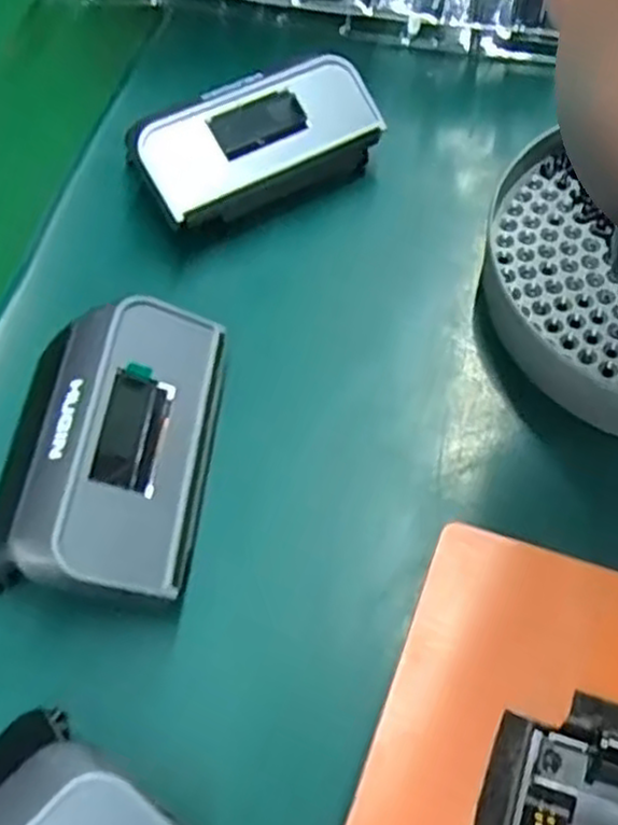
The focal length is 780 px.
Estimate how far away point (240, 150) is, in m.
0.23
